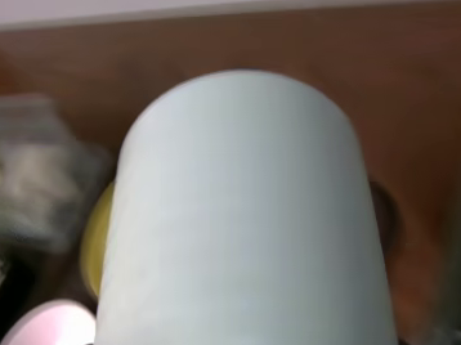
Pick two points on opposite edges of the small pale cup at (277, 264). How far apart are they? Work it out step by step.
Physical span ≈ 6.0 cm
Edge pixels: (104, 264), (384, 264)
Apparent span = 384 - 104 = 280 px
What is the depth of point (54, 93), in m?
0.64
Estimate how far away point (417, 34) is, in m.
0.41
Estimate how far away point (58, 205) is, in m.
0.48
